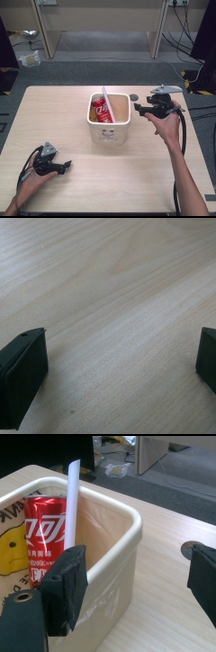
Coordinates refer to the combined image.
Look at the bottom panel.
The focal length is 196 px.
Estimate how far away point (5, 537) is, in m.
0.238
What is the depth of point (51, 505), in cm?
21.4
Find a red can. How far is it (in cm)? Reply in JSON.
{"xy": [44, 538], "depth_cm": 21.6}
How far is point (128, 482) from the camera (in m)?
1.687
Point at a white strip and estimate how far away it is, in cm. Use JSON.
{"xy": [72, 499], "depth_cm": 21.6}
